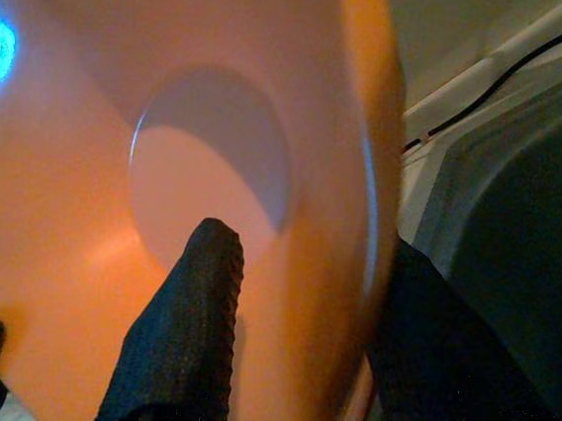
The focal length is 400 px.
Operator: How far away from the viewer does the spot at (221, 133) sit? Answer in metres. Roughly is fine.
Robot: 0.16 metres
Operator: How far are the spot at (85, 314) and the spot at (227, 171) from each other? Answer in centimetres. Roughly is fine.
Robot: 10 centimetres
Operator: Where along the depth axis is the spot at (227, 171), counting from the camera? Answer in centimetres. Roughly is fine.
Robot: 16 centimetres
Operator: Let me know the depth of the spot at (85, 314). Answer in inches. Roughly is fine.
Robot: 7 inches
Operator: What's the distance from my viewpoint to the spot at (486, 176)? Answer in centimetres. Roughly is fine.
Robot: 30 centimetres
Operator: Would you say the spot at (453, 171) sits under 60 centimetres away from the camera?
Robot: Yes
